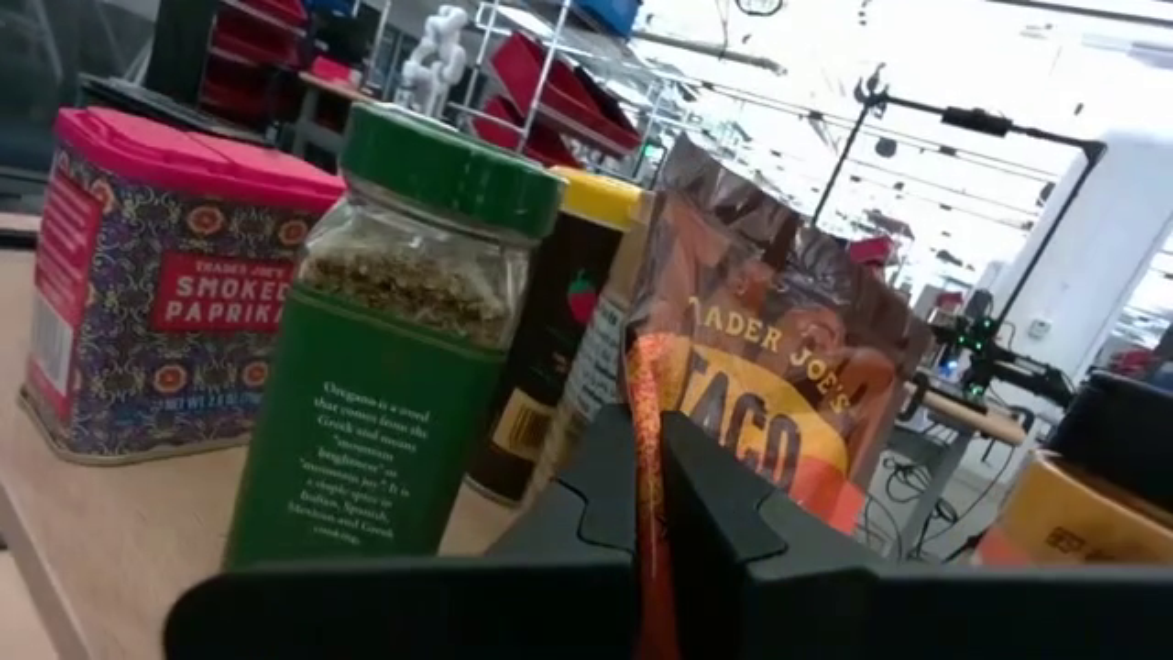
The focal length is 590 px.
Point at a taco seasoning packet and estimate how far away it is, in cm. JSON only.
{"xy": [776, 341], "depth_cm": 13.0}
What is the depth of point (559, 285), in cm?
18.2
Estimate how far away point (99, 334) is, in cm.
13.9
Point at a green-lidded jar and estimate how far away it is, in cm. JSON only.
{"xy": [405, 299], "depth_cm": 10.7}
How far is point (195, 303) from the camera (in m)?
0.15
